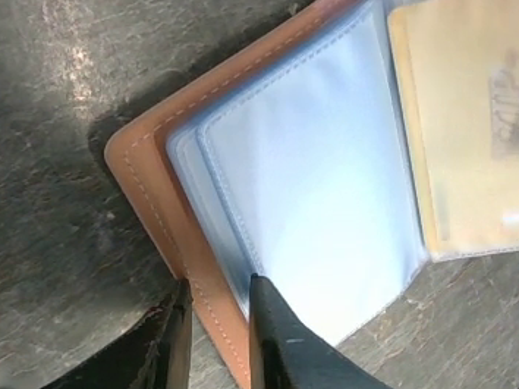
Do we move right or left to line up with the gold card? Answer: Right.
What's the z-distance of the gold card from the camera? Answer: 5.7 inches.
